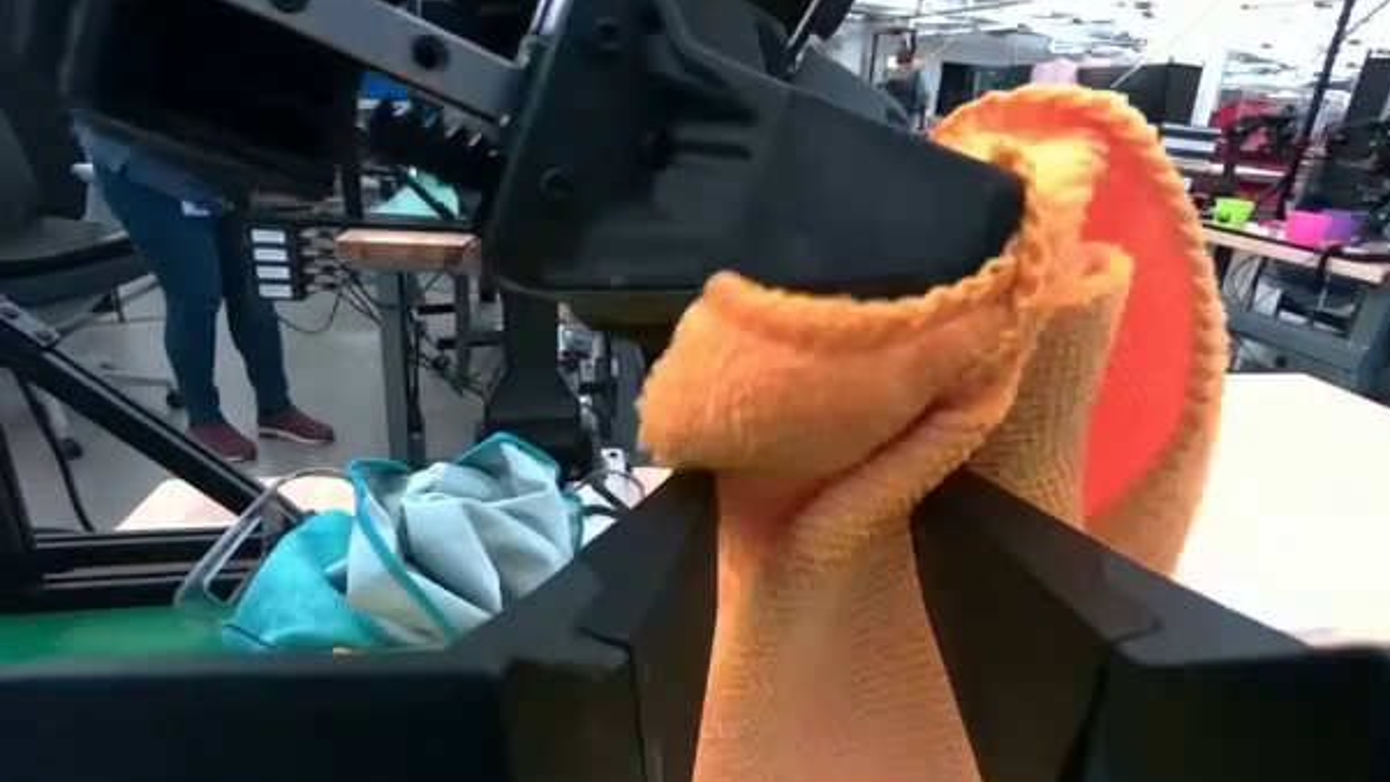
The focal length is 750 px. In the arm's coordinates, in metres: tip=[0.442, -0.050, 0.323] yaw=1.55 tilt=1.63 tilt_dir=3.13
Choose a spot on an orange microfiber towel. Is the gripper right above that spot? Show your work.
Orange microfiber towel: pixel (1034, 375)
Going straight down, the gripper lands at: (809, 505)
Gap right in the picture: about 0.025 m
Gap up in the picture: about -0.007 m, ignoring height (the point only appears above the landing spot because of the viewpoint)
Picture right, in the arm's axes = (cos(yaw), sin(yaw)) = (cos(1.55), sin(1.55)) = (0.021, 1.000)
Picture up, in the arm's axes = (-sin(yaw), cos(yaw)) = (-1.000, 0.021)
Move = gap right * picture right + gap up * picture up = 0.025 * (0.021, 1.000) + (-0.007) * (-1.000, 0.021) = (0.008, 0.025) m
New position = tip + move = (0.442, -0.050) + (0.008, 0.025) = (0.450, -0.025) m
Distance to move = sqrt(0.008^2 + 0.025^2) = 0.026 m
Lined up (within 0.02 m)? 0.026 >= 0.02, so no
